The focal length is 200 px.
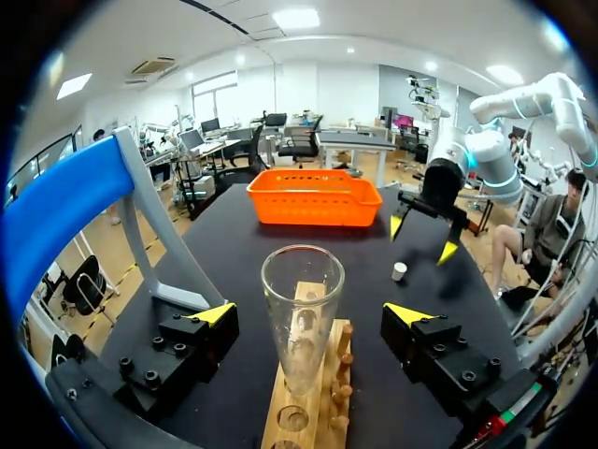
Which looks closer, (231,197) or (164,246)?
(164,246)

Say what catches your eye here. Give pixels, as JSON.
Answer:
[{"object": "clear glass test tube", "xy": [303, 312]}, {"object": "wooden rack", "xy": [296, 417]}]

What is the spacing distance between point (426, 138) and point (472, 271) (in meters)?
4.747

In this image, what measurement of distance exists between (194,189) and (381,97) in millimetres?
4725

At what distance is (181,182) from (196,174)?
2.422 ft

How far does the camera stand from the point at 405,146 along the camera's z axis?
375.3 centimetres

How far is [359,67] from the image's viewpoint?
3.517 metres

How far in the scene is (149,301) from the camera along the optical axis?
0.843 ft

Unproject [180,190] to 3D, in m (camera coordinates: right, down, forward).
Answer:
(-1.827, -0.627, 2.363)

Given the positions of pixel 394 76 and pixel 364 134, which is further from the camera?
pixel 394 76

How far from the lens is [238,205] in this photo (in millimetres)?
540

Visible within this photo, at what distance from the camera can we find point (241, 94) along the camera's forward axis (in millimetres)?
4147

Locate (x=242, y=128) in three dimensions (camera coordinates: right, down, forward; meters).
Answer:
(-1.677, -2.674, 4.320)

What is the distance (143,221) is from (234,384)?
2907 mm

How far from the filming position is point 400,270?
293 millimetres

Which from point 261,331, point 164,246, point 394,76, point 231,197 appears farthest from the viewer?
point 394,76

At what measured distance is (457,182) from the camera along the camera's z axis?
0.815 ft

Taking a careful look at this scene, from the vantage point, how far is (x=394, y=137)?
408.3 cm
